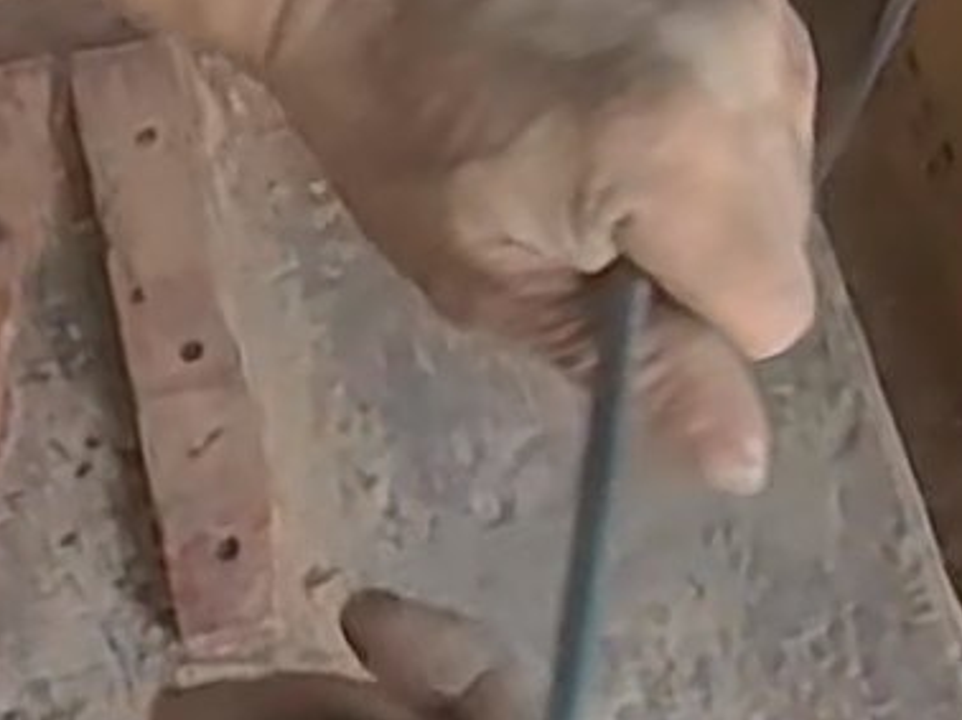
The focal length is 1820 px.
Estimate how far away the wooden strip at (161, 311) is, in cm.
70.8
